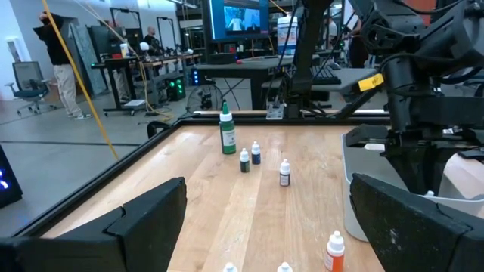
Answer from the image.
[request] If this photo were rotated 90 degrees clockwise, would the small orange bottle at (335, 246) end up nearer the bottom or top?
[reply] bottom
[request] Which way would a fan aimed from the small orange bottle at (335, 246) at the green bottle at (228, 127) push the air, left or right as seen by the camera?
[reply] left
